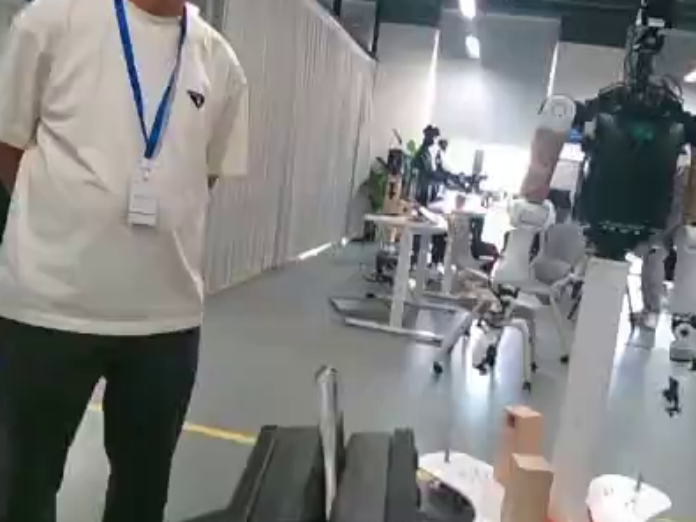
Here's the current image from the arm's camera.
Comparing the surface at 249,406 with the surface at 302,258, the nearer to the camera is the surface at 249,406.
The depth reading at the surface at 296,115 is 6.19m.
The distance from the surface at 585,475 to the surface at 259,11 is 4.17m.
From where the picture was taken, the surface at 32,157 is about 1.25m away.
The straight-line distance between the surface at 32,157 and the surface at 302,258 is 5.83m.
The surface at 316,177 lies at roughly 7.07m from the camera.
